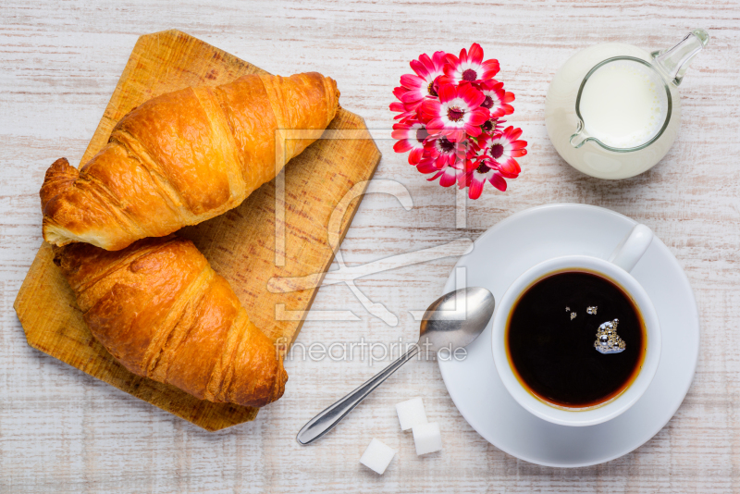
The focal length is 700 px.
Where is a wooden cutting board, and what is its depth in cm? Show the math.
Location: (214, 236)
Edge pixels: (103, 380), (341, 111)
Size in the image = √((341 - 103)² + (380 - 111)²) = 359 px
Physical size ≈ 21.5 cm
Distance from the camera = focal length · physical size / size in the image = 700 · 21.5 / 359 = 41.9 cm
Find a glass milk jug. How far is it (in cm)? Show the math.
Location: (619, 105)
Edge pixels: (560, 154), (706, 31)
Size in the image = √((706 - 560)² + (154 - 31)²) = 191 px
Physical size ≈ 10.4 cm
Distance from the camera = focal length · physical size / size in the image = 700 · 10.4 / 191 = 38.1 cm
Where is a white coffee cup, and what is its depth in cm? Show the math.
Location: (627, 286)
Edge pixels: (540, 417), (638, 225)
Size in the image = √((638 - 540)² + (417 - 225)²) = 216 px
Physical size ≈ 11.1 cm
Distance from the camera = focal length · physical size / size in the image = 700 · 11.1 / 216 = 36.0 cm
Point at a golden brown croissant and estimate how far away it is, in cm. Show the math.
Location: (184, 158)
Edge pixels: (45, 225), (334, 89)
Size in the image = √((334 - 45)² + (225 - 89)²) = 319 px
Physical size ≈ 17.0 cm
Distance from the camera = focal length · physical size / size in the image = 700 · 17.0 / 319 = 37.3 cm
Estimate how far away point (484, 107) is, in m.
0.36
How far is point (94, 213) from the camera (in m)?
0.36
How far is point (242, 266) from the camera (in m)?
0.42
